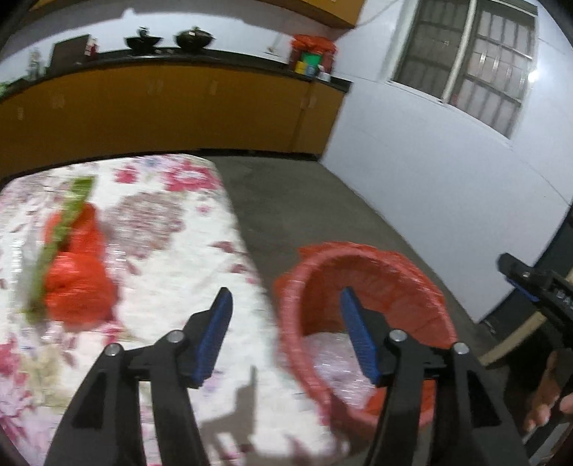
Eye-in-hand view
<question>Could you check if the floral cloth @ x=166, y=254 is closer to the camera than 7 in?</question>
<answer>nope</answer>
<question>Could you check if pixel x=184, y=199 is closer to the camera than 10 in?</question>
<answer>nope</answer>
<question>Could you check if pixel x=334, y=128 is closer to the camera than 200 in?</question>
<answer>yep</answer>
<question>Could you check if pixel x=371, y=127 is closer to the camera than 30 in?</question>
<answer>nope</answer>
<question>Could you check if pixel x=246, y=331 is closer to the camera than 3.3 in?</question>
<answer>nope</answer>
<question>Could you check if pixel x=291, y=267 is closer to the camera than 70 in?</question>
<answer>yep</answer>
